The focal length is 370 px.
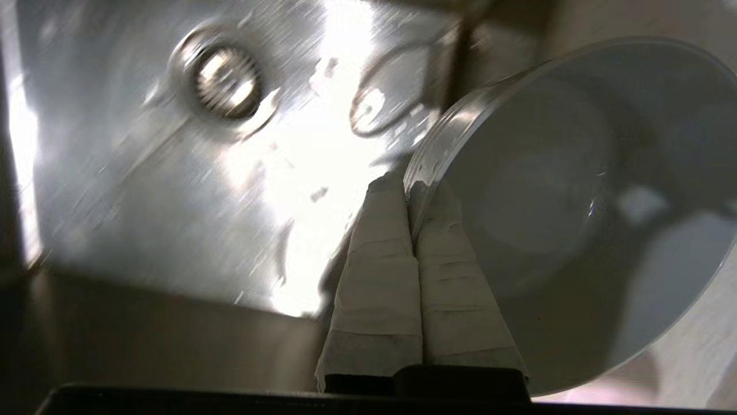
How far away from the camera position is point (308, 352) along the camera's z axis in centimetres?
43.8

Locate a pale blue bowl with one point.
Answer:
(570, 207)
